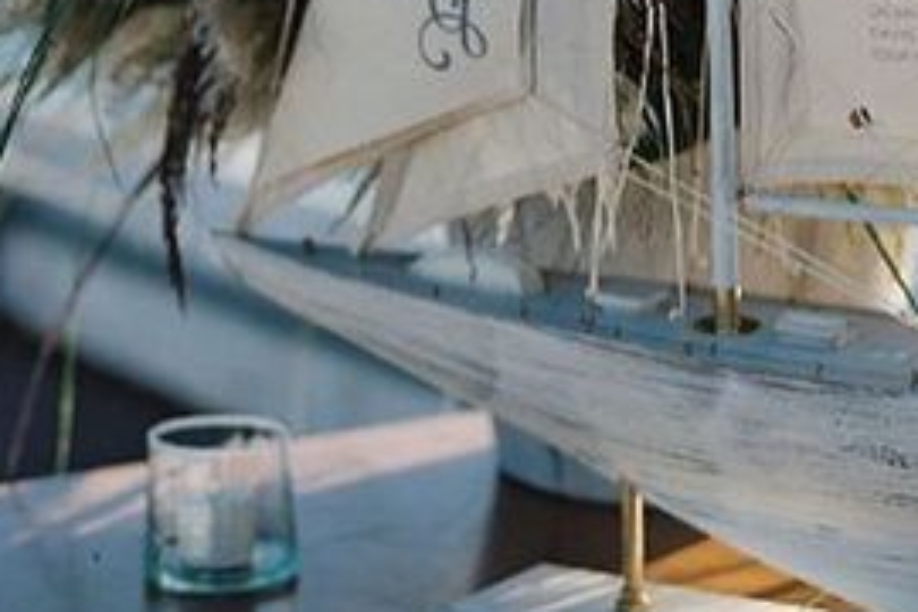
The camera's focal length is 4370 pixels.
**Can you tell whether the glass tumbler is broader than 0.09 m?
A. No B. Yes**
A. No

